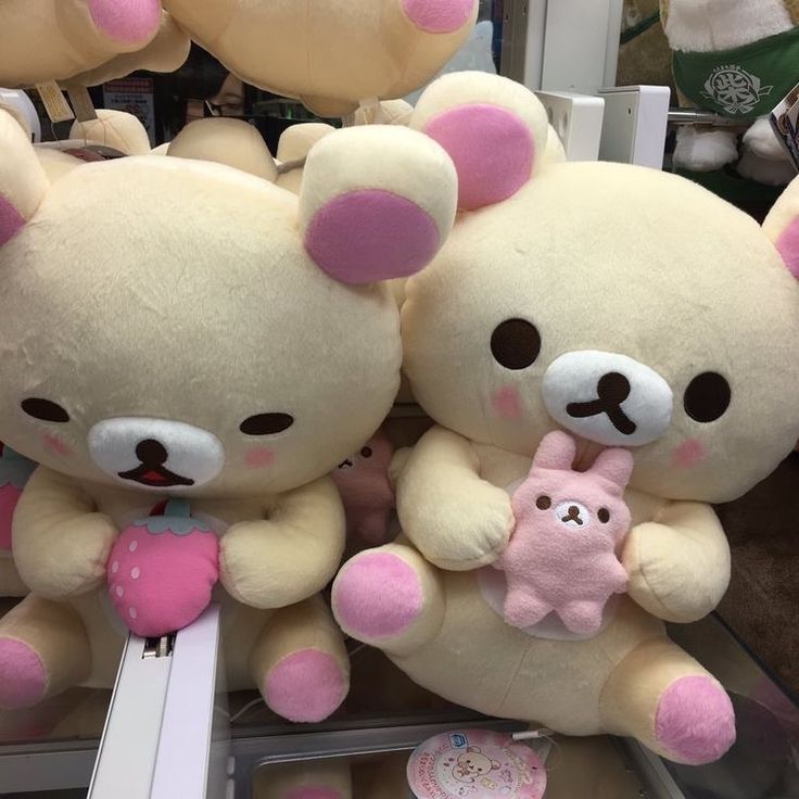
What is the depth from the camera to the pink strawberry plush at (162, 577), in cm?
73.8
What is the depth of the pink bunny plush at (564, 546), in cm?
72.5
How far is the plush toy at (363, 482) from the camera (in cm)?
94.9
